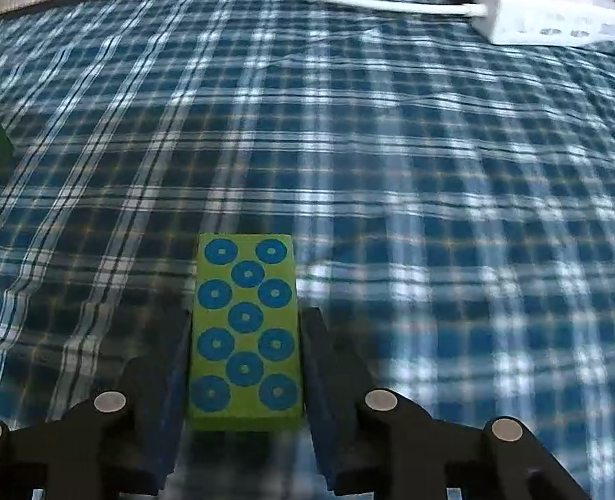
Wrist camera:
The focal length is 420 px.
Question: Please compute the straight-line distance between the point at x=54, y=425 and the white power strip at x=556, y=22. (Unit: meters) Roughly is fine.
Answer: 0.39 metres.

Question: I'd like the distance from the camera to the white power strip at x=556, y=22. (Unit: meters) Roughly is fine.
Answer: 0.27 metres.

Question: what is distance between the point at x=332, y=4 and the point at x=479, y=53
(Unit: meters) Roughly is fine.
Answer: 0.13 metres.

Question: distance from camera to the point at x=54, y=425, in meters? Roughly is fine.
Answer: 0.07 metres.

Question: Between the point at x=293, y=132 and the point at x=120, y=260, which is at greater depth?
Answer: The point at x=293, y=132.

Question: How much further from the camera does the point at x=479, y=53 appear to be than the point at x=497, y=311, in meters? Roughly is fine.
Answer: 0.12 metres.

